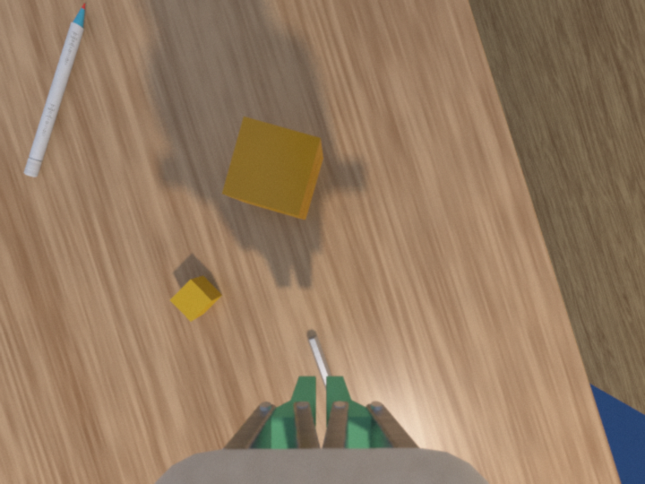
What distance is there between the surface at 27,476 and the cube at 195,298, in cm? approx. 20.6 centimeters
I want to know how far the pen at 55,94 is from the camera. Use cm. approx. 23.2 centimeters
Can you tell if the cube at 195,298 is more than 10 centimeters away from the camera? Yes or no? yes
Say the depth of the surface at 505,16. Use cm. approx. 63.8 centimeters
